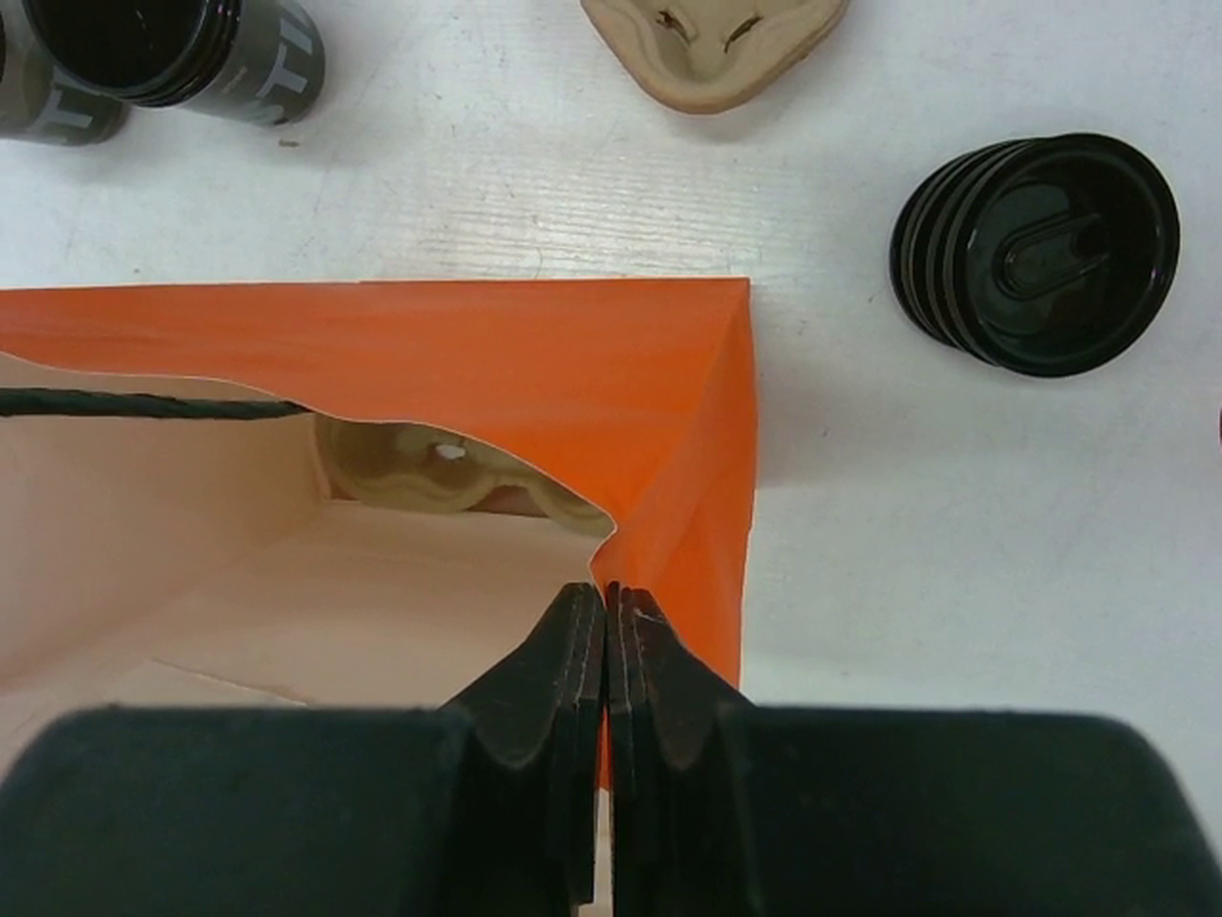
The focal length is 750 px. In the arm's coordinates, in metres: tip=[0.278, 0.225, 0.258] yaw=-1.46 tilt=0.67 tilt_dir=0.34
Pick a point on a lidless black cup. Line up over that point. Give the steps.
Lidless black cup: pixel (226, 58)
Where the gripper would land: (686, 390)
Error right in the image ≈ -0.190 m
Error up in the image ≈ 0.147 m
Image right, in the arm's axes = (cos(yaw), sin(yaw)) = (cos(-1.46), sin(-1.46)) = (0.111, -0.994)
Image up, in the arm's axes = (-sin(yaw), cos(yaw)) = (0.994, 0.111)
Move = error right × image right + error up × image up = -0.190 × (0.111, -0.994) + 0.147 × (0.994, 0.111) = (0.125, 0.205) m
Goal = tip + move = (0.278, 0.225) + (0.125, 0.205) = (0.403, 0.430) m
Distance to move = √(0.125² + 0.205²) = 0.240 m
Already lined up (within 0.02 m)? 0.240 ≥ 0.02, so no
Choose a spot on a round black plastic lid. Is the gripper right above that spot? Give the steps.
Round black plastic lid: pixel (1062, 253)
Where the gripper would land: (686, 390)
Error right in the image ≈ 0.153 m
Error up in the image ≈ 0.066 m
Image right, in the arm's axes = (cos(yaw), sin(yaw)) = (cos(-1.46), sin(-1.46)) = (0.111, -0.994)
Image up, in the arm's axes = (-sin(yaw), cos(yaw)) = (0.994, 0.111)
Move = error right × image right + error up × image up = 0.153 × (0.111, -0.994) + 0.066 × (0.994, 0.111) = (0.083, -0.145) m
Goal = tip + move = (0.278, 0.225) + (0.083, -0.145) = (0.361, 0.080) m
Distance to move = √(0.083² + (-0.145)²) = 0.167 m
Lined up (within 0.02 m)? 0.167 ≥ 0.02, so no
